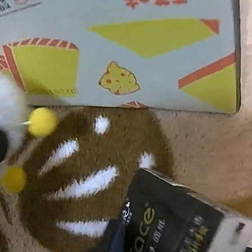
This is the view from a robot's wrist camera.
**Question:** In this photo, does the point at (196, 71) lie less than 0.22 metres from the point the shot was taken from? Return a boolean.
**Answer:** true

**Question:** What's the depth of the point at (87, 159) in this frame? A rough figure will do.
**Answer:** approx. 0.18 metres

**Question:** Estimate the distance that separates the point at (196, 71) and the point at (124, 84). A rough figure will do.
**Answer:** approx. 0.04 metres

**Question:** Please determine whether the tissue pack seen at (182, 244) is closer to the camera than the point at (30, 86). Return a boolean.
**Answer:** true

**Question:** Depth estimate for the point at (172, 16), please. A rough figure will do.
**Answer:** approx. 0.10 metres

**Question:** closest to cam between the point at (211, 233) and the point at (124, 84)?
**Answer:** the point at (211, 233)

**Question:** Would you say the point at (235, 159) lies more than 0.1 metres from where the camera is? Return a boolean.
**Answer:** true

